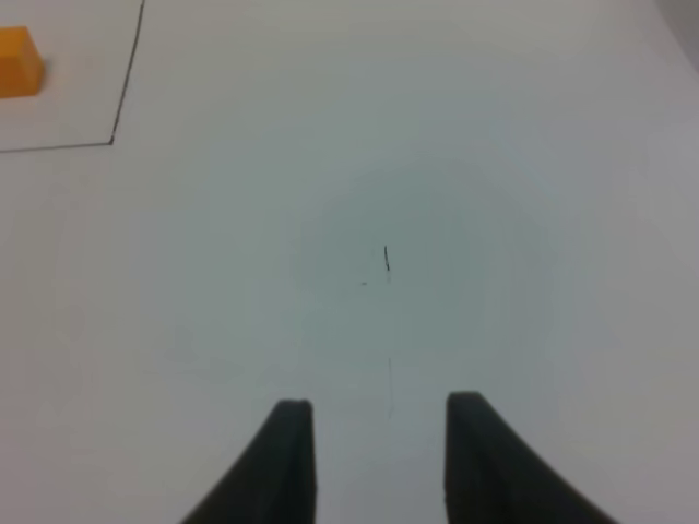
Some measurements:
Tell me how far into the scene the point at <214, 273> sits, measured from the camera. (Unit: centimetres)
43.0 cm.
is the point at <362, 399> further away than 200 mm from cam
Yes.
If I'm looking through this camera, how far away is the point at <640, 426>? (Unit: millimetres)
359 mm.
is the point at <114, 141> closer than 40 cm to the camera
No.
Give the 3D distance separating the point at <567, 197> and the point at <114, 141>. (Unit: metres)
0.338 m.
